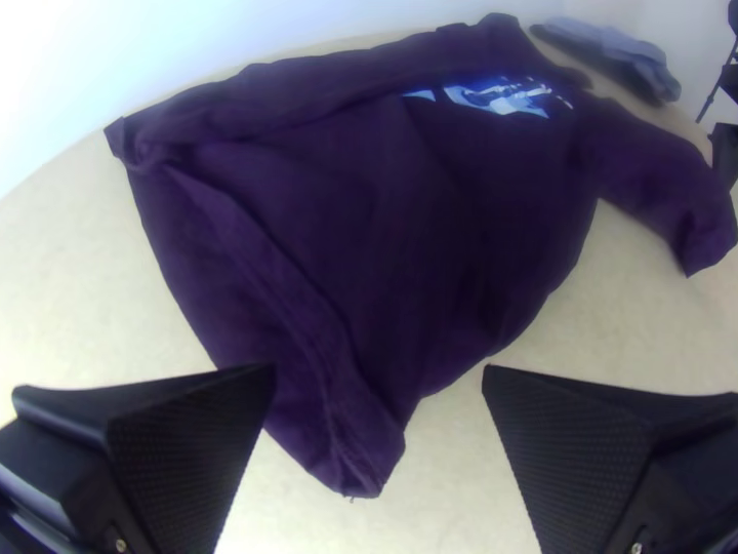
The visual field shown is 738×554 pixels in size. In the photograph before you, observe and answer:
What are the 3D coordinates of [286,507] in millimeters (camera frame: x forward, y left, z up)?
(130, 37, -102)

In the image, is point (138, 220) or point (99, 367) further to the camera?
point (138, 220)

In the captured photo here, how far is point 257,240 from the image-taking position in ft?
0.64

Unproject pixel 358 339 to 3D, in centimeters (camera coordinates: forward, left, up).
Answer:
(16.5, 0.5, -2.9)

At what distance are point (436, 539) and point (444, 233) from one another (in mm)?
162

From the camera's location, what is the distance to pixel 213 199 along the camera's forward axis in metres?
0.21

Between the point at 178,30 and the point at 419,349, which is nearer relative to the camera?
the point at 419,349

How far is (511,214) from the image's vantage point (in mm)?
220

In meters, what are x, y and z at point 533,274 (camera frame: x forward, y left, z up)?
(0.195, -0.098, 0.002)

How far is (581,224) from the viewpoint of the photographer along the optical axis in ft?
0.73

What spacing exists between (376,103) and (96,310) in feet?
0.88

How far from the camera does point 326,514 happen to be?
0.13 metres

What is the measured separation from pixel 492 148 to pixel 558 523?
26.9 centimetres

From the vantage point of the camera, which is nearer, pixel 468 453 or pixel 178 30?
pixel 468 453

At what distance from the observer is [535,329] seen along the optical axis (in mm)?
184

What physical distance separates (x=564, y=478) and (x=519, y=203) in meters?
0.20

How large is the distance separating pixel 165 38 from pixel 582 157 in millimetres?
536

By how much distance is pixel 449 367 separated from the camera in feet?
0.55

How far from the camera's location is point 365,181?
224 mm

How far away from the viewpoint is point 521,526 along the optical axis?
124 millimetres

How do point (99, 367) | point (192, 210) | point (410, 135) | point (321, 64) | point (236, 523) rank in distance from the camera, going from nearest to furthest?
point (236, 523) < point (99, 367) < point (192, 210) < point (410, 135) < point (321, 64)

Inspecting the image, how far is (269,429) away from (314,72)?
11.85 inches

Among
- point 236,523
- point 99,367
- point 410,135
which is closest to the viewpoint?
point 236,523
